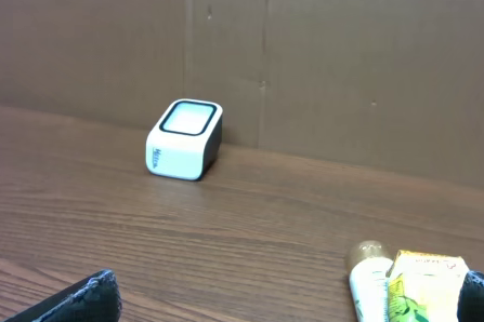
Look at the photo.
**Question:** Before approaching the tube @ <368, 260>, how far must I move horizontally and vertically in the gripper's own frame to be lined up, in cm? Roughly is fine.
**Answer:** Right: 7 cm and down: 15 cm

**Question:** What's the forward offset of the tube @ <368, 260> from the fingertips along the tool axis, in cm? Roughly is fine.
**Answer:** 19 cm

